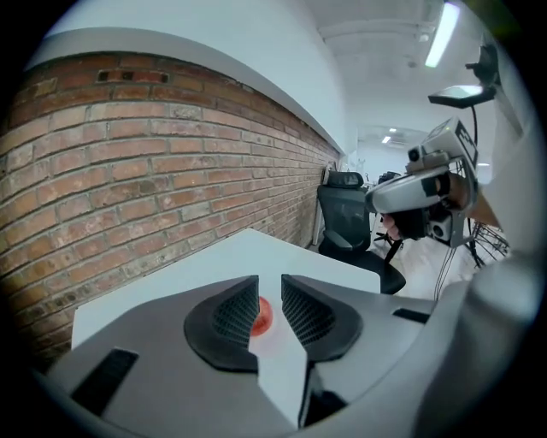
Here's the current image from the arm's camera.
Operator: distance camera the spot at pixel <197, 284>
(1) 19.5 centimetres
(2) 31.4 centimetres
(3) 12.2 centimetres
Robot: 2
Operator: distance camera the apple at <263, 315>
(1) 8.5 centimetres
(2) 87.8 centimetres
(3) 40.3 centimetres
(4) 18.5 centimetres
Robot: 4
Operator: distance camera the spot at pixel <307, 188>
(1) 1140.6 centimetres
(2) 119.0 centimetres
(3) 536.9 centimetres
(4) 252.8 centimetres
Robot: 2
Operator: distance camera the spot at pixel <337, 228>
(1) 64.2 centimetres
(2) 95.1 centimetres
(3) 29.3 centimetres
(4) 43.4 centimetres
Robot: 2
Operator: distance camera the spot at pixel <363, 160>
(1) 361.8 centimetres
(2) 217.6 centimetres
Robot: 1
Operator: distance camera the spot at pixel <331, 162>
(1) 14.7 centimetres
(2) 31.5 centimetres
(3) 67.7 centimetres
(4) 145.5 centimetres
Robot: 4
